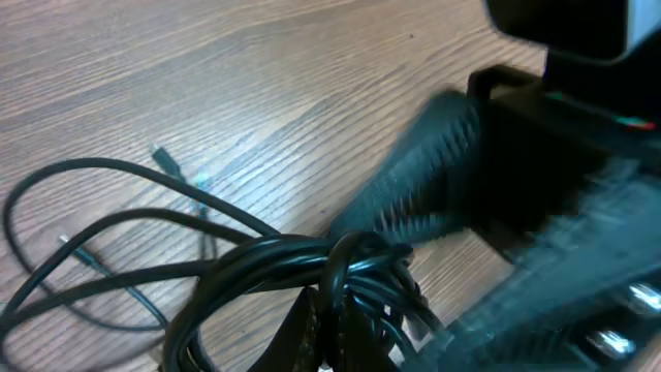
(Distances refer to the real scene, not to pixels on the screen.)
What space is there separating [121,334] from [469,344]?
0.277 metres

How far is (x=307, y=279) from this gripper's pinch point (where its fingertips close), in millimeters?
10

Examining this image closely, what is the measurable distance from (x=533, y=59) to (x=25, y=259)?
0.574 m

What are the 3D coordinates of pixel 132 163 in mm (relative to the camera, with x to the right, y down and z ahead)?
(-171, -19, 287)

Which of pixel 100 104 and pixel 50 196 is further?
pixel 100 104

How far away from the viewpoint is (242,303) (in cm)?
28.8

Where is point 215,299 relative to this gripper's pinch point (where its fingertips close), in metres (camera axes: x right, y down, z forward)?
(-0.034, 0.000, 0.006)

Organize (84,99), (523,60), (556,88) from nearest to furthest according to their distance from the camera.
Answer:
(556,88), (84,99), (523,60)

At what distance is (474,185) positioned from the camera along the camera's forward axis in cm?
13.1

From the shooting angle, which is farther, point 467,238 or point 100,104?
point 467,238

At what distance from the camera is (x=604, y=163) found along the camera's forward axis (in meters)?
0.085

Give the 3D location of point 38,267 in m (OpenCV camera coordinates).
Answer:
(-0.226, 0.062, 0.256)

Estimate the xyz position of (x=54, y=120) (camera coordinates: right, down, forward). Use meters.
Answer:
(-0.233, -0.055, 0.278)

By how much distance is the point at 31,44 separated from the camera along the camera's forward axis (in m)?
0.285

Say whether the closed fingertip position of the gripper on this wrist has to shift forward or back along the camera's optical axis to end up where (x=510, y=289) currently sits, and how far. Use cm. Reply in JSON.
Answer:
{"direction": "back", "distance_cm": 1.8}

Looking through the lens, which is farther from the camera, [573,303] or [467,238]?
[467,238]

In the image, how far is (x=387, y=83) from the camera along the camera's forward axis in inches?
14.55

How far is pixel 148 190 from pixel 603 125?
0.998 feet

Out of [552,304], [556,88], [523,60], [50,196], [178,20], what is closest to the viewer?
[552,304]

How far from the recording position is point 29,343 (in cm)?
24.6

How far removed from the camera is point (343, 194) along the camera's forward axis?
0.331 meters

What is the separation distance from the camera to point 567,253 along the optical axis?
0.072m

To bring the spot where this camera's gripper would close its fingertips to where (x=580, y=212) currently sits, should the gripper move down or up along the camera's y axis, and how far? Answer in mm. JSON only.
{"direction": "up", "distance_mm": 28}

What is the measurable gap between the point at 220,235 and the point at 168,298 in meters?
0.065

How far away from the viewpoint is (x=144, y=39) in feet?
1.020

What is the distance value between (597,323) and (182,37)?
0.363 meters

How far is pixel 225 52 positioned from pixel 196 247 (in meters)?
0.189
